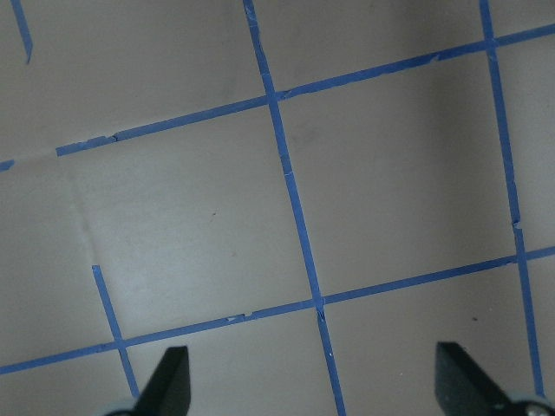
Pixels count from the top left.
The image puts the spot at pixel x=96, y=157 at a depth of 456 mm.
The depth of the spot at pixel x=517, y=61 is 428 mm.
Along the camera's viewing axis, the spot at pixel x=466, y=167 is 449 mm out.
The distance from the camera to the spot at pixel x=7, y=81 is 443 mm.
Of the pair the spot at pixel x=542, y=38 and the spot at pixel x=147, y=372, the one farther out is the spot at pixel x=147, y=372.
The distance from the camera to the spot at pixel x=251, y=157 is 452 mm.
